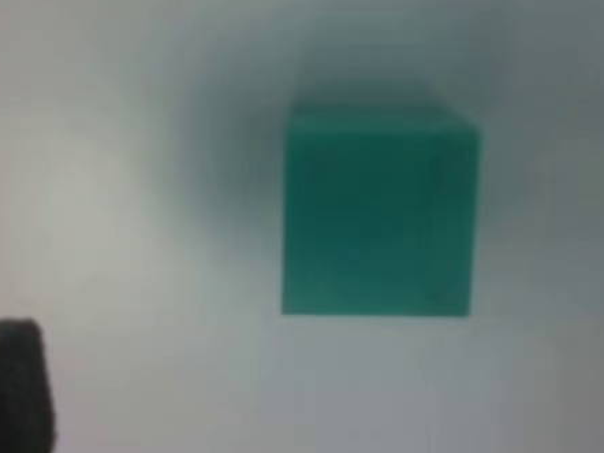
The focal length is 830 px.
1. How far is the teal-green block at x=380, y=211 displaced sideways from the gripper fingers?
0.012 meters to the right
2. From the camera, how far is the teal-green block at x=380, y=211?
about 0.177 meters
